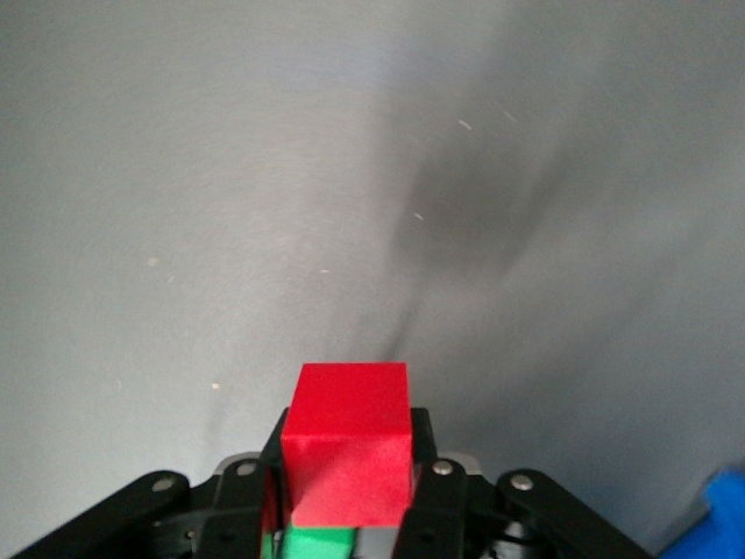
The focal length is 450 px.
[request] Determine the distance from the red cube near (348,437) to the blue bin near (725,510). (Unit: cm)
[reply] 25.0 centimeters
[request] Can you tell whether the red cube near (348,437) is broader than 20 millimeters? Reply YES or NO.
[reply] YES
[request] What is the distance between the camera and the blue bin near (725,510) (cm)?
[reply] 24.5 centimeters
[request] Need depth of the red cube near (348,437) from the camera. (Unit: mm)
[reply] 119 millimeters
